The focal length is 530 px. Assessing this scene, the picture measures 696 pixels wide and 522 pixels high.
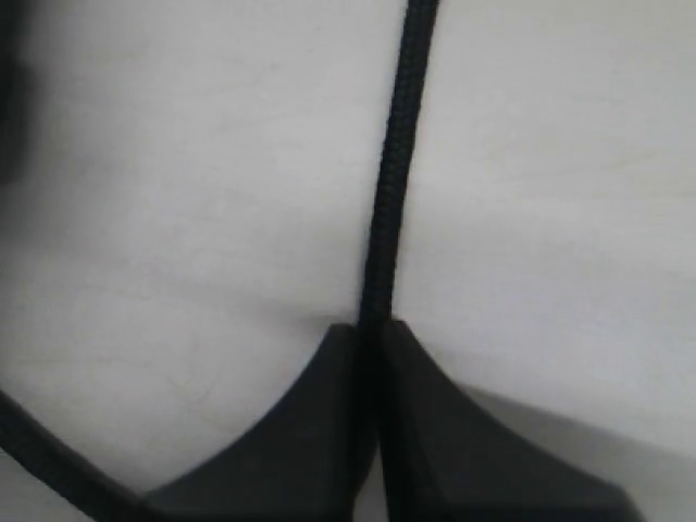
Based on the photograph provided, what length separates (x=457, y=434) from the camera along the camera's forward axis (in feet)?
0.233

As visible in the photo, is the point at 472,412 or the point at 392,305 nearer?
the point at 472,412

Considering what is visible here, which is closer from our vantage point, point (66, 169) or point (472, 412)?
point (472, 412)

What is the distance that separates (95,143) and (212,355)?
55 mm

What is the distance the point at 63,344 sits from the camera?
12.3 centimetres

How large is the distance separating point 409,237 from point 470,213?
1.4 cm

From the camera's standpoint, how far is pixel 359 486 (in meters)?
0.117

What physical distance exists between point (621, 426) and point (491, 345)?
0.032 m

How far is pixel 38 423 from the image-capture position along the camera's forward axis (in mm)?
123

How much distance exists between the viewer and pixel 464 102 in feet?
0.392

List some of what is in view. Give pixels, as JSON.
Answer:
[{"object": "cord", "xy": [388, 184]}]

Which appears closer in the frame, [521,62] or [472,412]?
[472,412]

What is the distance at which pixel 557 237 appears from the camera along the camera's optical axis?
118mm

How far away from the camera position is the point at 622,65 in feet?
0.388

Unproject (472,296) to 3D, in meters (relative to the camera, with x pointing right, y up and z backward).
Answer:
(0.028, -0.013, -0.119)

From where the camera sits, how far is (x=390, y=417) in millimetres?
95

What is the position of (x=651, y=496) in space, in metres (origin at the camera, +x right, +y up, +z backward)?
(0.066, -0.055, -0.116)
